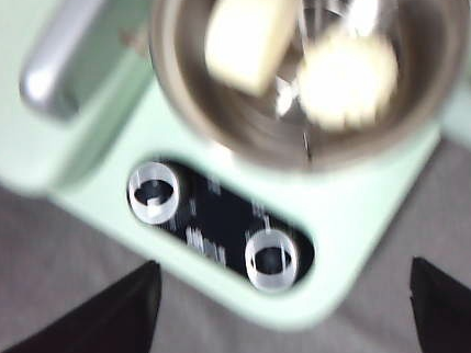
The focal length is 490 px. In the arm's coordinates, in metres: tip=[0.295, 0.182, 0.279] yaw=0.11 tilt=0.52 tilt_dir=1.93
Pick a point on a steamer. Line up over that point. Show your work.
Steamer: at (311, 131)
Where the gripper would land: (325, 243)
Gap right in the picture ≈ -0.005 m
Gap up in the picture ≈ 0.062 m
Picture right, in the arm's axes = (cos(yaw), sin(yaw)) = (cos(0.11), sin(0.11)) = (0.994, 0.110)
Picture up, in the arm's axes = (-sin(yaw), cos(yaw)) = (-0.110, 0.994)
Move = gap right * picture right + gap up * picture up = -0.005 * (0.994, 0.110) + 0.062 * (-0.110, 0.994) = (-0.012, 0.061) m
Goal = tip + move = (0.295, 0.182) + (-0.012, 0.061) = (0.283, 0.243) m
Distance to move = sqrt((-0.012)^2 + 0.061^2) = 0.062 m
Lined up before the move (within 0.02 m)? 0.062 >= 0.02, so no
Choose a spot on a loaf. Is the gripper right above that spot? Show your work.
Loaf: at (250, 30)
Where the gripper would land: (325, 243)
Gap right in the picture ≈ -0.037 m
Gap up in the picture ≈ 0.114 m
Picture right, in the arm's axes = (cos(yaw), sin(yaw)) = (cos(0.11), sin(0.11)) = (0.994, 0.110)
Picture up, in the arm's axes = (-sin(yaw), cos(yaw)) = (-0.110, 0.994)
Move = gap right * picture right + gap up * picture up = -0.037 * (0.994, 0.110) + 0.114 * (-0.110, 0.994) = (-0.049, 0.109) m
Goal = tip + move = (0.295, 0.182) + (-0.049, 0.109) = (0.246, 0.291) m
Distance to move = sqrt((-0.049)^2 + 0.109^2) = 0.120 m
Lined up (within 0.02 m)? 0.120 >= 0.02, so no
